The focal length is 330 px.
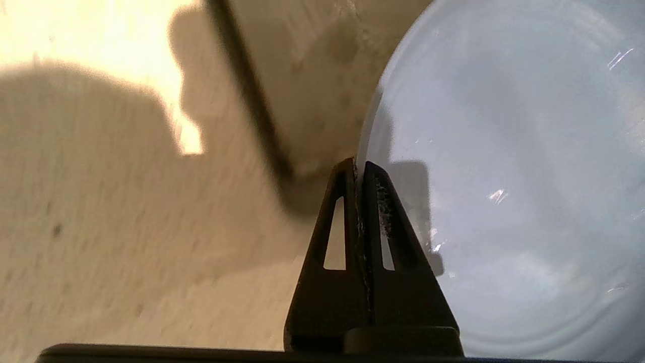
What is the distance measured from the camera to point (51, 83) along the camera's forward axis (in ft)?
0.463

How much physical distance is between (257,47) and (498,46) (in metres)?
0.110

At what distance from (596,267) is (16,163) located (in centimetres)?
28.9

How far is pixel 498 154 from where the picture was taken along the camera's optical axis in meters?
0.159

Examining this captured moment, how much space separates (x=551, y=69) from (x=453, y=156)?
0.206 ft

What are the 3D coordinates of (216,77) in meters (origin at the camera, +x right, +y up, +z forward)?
(-0.050, 0.051, 0.153)

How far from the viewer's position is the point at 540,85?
0.155 meters

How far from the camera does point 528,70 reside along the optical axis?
0.151 metres

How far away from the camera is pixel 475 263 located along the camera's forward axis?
0.167 metres

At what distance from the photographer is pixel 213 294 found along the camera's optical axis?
0.155m

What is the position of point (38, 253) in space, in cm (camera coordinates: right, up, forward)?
(-12.5, -2.9, 14.2)

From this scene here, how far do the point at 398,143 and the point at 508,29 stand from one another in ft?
0.229

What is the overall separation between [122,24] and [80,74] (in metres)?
0.029

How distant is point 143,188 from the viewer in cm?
14.8

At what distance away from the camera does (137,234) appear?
0.148 meters

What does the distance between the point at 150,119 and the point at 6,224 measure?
0.075 meters

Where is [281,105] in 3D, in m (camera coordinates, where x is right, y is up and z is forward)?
(-0.020, 0.040, 0.161)

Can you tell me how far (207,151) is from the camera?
6.00 inches
